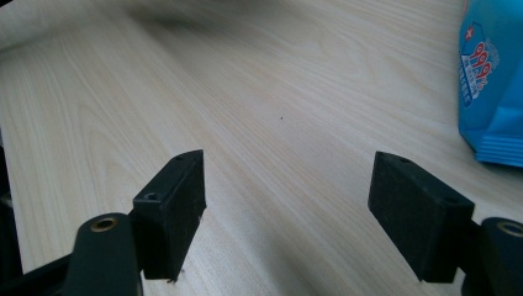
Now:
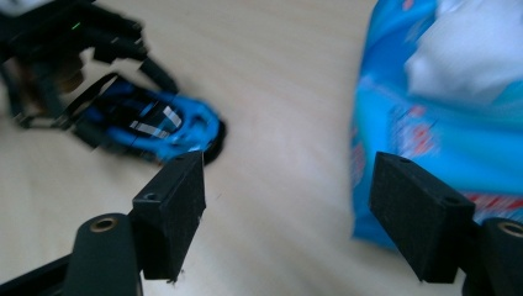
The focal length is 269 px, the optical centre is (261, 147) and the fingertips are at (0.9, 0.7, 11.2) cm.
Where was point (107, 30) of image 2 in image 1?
out of view
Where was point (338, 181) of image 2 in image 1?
[439, 102]
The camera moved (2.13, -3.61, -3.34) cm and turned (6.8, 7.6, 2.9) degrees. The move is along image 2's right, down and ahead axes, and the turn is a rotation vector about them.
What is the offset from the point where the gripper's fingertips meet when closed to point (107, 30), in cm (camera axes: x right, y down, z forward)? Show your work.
Same point in image 1: out of view, so can't triangulate
Depth by eye: about 22.9 cm
Right of the camera: about -13.2 cm
Down from the camera: about -10.1 cm
Offset = (right, down, depth) - fingertips = (-13.2, -10.1, 22.9) - (0.9, 0.7, 11.2) = (-14.1, -10.8, 11.7) cm
Between the fingers? no
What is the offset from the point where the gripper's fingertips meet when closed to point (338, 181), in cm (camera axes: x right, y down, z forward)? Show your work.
Same point in image 1: (439, 102)
Lens distortion: small
With the camera's turn undone = (439, 102) rotated by (-6.8, -7.6, -2.9) degrees = (388, 129)
Parallax in y = 129 - 181 = -52 px
Pixels from centre = 129 - 147 = -18 px
Depth = (focal length * move down - pixels from centre * move ahead) / parallax = (269 * (-3.61) - (-18) * (-3.34)) / (-52) = (-971.09 - 60.12) / (-52) = -1031.21 / (-52) = 19.8 cm
Right of the camera = (x - centre x) * depth / focal length = (338 - 261) * 19.8 / 269 = 5.7 cm
Down from the camera = (y - centre y) * depth / focal length = (181 - 147) * 19.8 / 269 = 2.5 cm
Offset = (right, down, depth) - fingertips = (5.7, 2.5, 19.8) - (0.9, 0.7, 11.2) = (4.8, 1.8, 8.6) cm
Between the fingers? no
